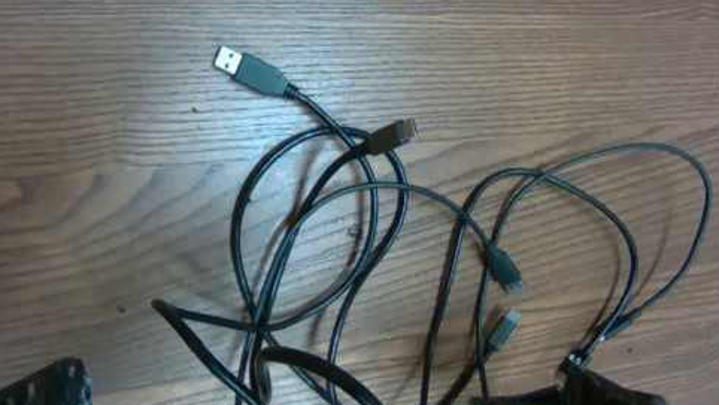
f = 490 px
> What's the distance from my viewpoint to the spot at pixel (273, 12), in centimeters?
27.6 cm
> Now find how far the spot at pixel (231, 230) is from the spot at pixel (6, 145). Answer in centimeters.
12.1 cm
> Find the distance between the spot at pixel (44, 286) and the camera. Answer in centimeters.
24.4 cm
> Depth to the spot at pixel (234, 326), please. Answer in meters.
0.278 m
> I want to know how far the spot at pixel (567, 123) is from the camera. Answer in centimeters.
35.8 cm
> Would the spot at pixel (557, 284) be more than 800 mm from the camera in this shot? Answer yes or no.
no
